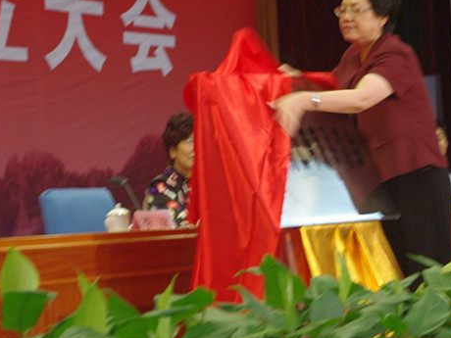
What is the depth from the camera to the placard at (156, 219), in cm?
645.0
